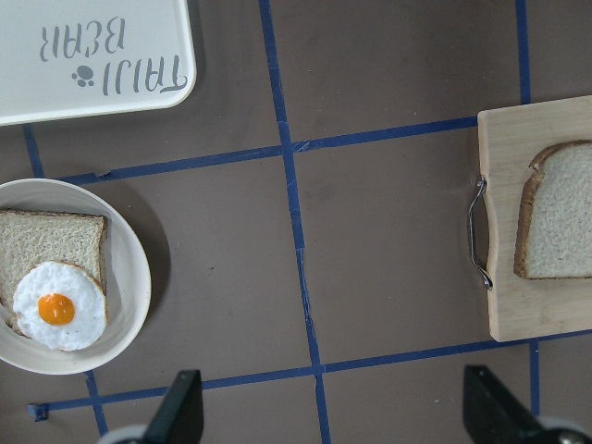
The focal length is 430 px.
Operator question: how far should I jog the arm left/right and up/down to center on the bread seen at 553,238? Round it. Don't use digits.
Right twenty-four centimetres, up one centimetre.
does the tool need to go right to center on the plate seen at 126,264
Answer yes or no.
No.
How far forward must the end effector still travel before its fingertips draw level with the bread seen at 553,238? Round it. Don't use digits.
Twenty-six centimetres.
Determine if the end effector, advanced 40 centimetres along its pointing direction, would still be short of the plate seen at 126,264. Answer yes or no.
No.
